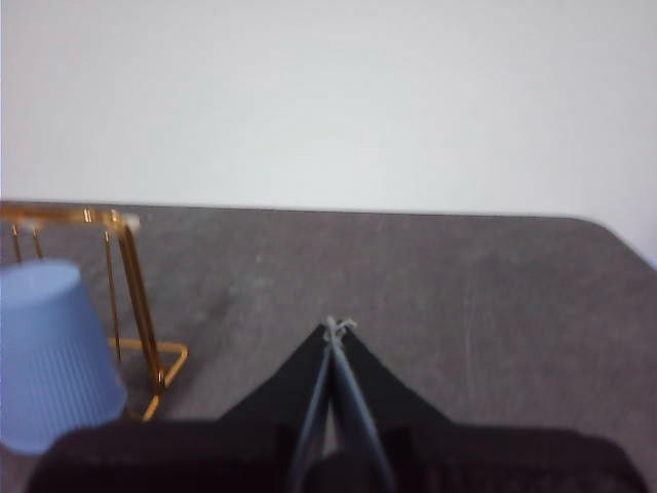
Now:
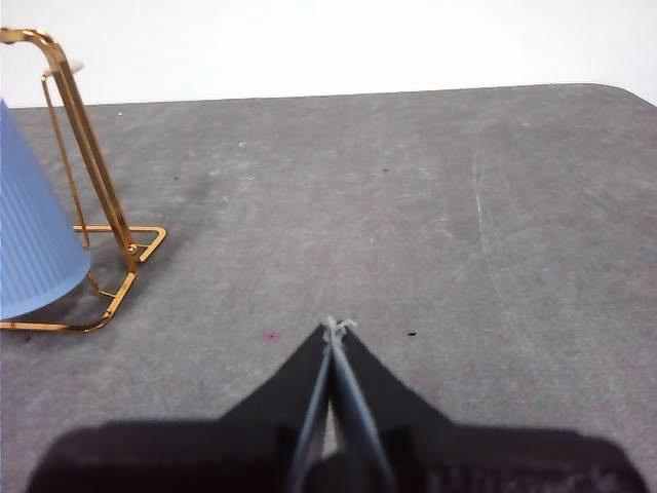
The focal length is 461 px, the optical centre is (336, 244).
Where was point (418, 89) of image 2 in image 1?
[419, 211]
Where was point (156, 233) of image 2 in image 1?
[179, 354]
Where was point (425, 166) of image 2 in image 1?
[422, 298]
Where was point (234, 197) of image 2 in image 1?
[250, 317]
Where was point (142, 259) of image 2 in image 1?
[166, 382]
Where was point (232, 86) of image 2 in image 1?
[253, 198]
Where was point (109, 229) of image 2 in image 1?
[139, 348]
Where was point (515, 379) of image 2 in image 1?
out of view
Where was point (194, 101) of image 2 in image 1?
[218, 208]
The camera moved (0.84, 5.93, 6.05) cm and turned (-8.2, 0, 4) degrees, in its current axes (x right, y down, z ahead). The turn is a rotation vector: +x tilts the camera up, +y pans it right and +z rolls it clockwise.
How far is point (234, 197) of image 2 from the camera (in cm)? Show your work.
In image 1: (250, 317)
Lens distortion: small
Corrected for the turn = (250, 317) rotated by (8.2, 0, -4) degrees = (254, 256)
Shift in y = 256 - 197 = 59 px
Pixels from centre = 256 - 244 = 12 px
Depth = (focal length * move down - pixels from centre * move ahead) / shift = (461 * 5.93 - 12 * 6.05) / 59 = (2733.73 - 72.6) / 59 = 2661.13 / 59 = 45.1 cm
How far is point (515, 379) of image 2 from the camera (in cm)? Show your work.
In image 1: out of view, so can't triangulate
Estimated depth: about 25.8 cm
